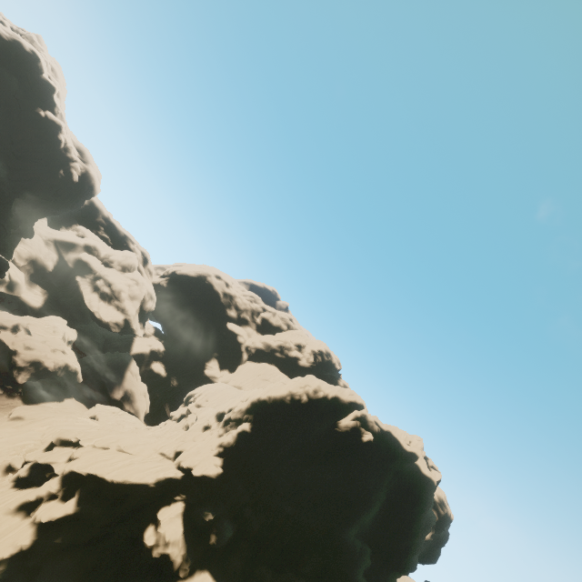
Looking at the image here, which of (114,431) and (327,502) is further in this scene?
(114,431)

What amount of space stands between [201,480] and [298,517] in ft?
45.6

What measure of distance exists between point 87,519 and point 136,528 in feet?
15.1

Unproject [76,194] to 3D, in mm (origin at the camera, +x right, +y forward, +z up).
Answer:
(-47744, 64875, 21591)

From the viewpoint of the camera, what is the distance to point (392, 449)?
40.2 m

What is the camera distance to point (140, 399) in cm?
7781

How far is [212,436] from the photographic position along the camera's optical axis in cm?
4069

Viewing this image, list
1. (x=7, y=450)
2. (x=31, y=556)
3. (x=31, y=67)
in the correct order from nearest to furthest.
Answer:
1. (x=31, y=556)
2. (x=7, y=450)
3. (x=31, y=67)

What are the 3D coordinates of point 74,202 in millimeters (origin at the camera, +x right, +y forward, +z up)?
(-48306, 64812, 19748)

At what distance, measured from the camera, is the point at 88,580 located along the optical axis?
2617 cm

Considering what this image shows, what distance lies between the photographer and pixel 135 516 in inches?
1165

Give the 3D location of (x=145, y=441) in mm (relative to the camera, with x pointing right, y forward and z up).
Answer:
(-19592, 39062, -20203)

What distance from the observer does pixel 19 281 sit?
66.9 m

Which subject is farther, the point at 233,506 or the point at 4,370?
the point at 4,370

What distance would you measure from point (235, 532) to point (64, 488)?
61.5ft

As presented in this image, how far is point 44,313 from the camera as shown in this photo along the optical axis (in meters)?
73.1

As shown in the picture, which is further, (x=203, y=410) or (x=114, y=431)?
(x=203, y=410)

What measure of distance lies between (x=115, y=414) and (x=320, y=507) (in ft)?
141

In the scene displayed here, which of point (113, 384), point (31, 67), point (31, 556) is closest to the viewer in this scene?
point (31, 556)

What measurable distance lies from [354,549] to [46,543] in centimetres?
3241

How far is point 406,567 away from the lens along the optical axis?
41344 mm

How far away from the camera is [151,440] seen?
144 ft

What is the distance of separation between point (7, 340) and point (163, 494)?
42.8 m
